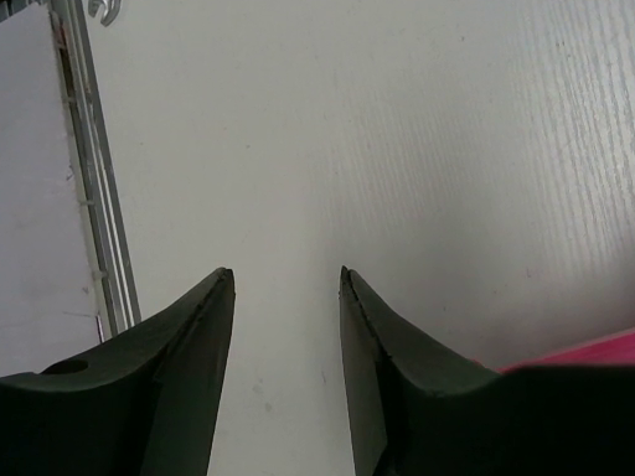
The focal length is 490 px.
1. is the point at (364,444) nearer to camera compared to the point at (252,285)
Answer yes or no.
Yes.
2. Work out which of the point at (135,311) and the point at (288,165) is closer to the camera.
The point at (288,165).
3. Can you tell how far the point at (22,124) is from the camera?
446 mm.
